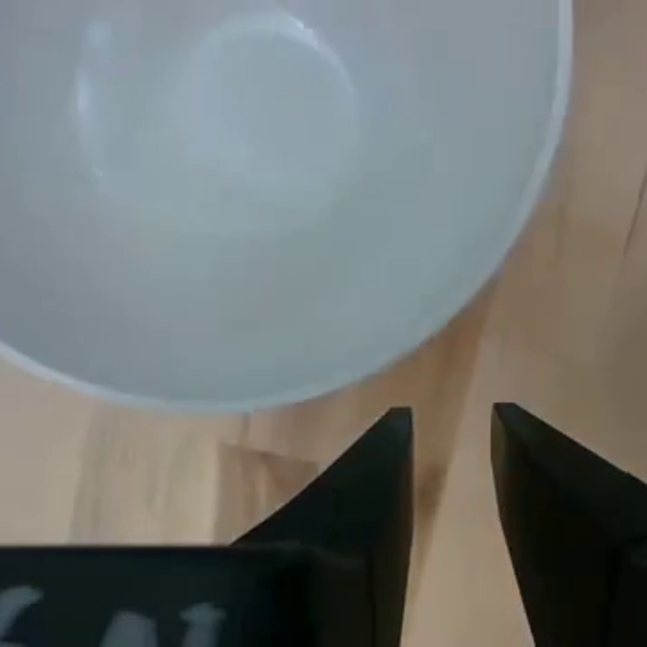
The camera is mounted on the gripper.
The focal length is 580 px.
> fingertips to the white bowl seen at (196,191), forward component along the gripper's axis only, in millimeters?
110 millimeters
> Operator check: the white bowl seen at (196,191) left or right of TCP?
Left
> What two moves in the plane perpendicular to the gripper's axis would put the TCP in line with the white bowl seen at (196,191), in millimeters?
80 millimeters left / 31 millimeters up
